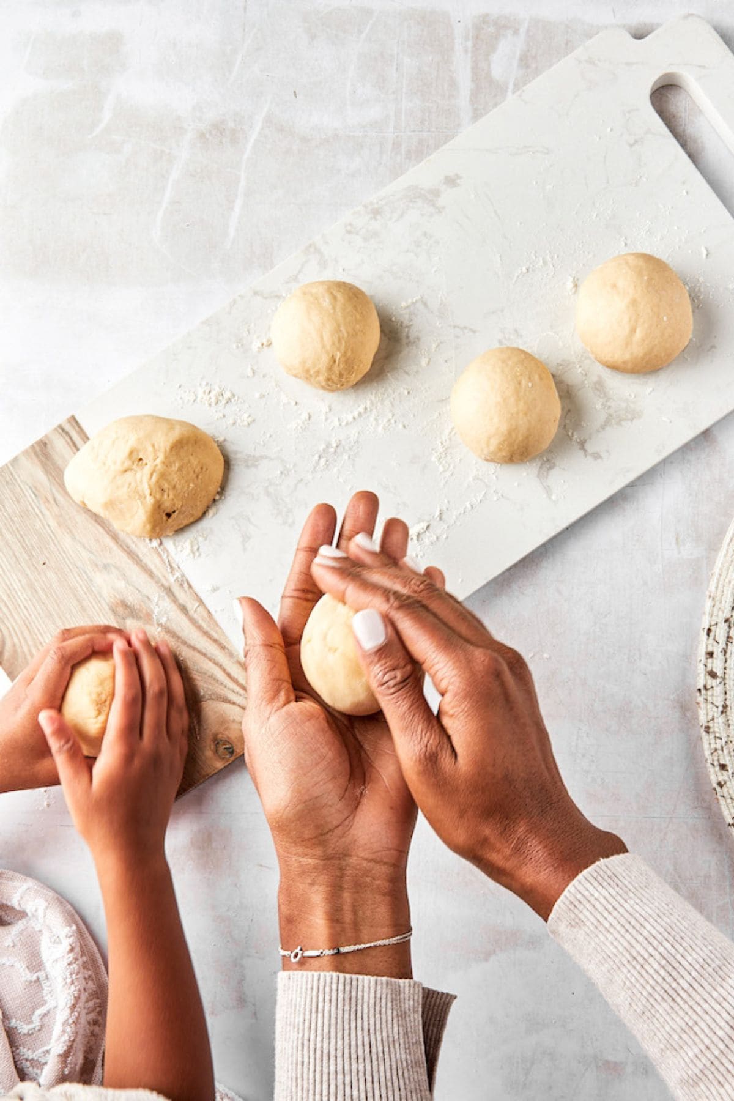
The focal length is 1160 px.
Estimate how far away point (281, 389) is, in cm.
68.5
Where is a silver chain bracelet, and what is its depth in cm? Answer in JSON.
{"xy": [344, 950], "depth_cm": 53.0}
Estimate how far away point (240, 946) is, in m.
0.68
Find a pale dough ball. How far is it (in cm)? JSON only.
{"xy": [147, 474], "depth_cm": 64.5}
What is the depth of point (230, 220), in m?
0.71
